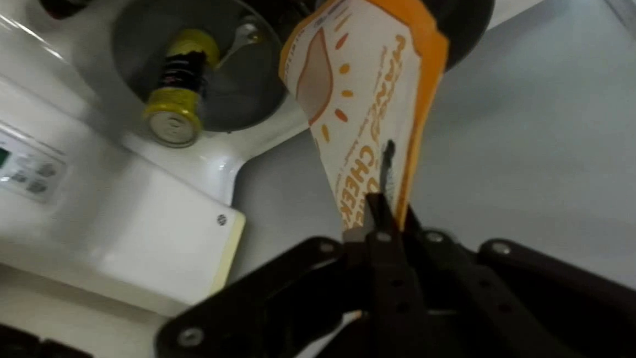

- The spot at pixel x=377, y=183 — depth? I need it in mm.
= 167
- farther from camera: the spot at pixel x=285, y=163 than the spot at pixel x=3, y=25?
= yes
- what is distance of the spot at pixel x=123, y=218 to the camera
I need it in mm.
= 501
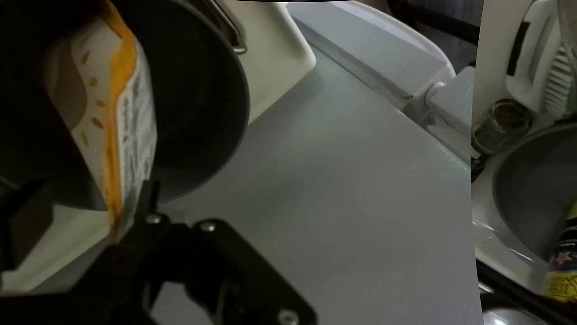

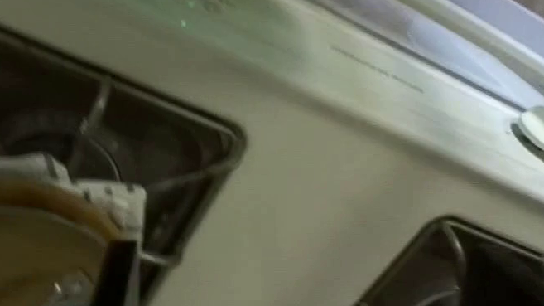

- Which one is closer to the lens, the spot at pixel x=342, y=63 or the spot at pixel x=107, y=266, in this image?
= spot at pixel x=107, y=266
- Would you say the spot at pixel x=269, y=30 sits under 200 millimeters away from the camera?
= no
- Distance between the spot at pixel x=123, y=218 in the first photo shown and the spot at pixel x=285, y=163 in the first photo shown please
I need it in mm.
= 257
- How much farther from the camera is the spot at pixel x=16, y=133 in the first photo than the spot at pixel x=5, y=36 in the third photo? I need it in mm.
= 56
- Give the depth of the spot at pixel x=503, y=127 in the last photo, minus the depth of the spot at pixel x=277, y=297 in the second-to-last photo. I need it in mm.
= 467
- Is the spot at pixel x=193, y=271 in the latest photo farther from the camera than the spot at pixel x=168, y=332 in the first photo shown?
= yes
